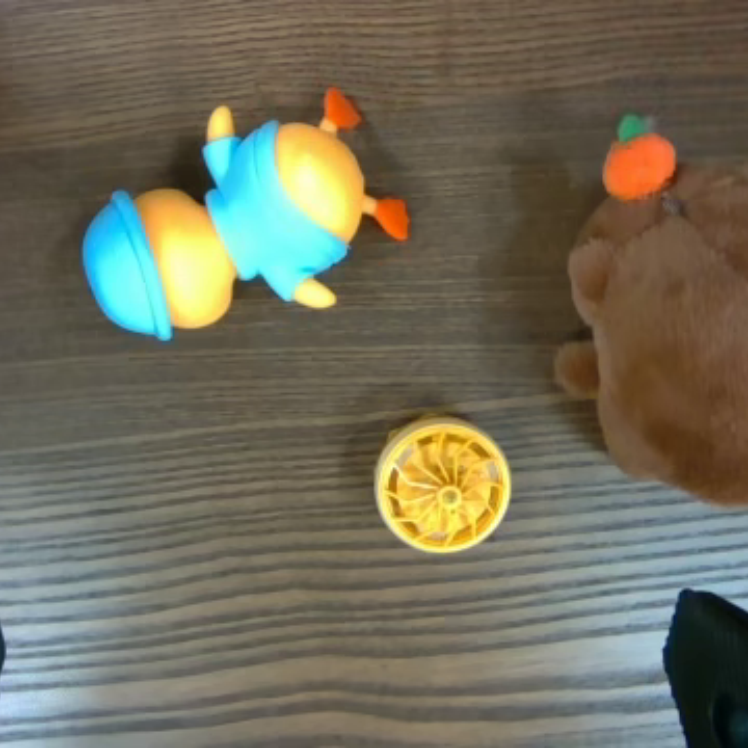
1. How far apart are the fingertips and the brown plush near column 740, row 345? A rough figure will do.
0.15 metres.
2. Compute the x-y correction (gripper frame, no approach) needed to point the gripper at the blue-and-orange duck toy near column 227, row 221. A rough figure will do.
Left by 0.04 metres, up by 0.02 metres.
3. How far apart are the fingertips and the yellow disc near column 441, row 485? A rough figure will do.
0.16 metres.
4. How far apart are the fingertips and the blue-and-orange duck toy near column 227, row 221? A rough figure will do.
0.17 metres.
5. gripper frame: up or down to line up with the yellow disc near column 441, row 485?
Down.
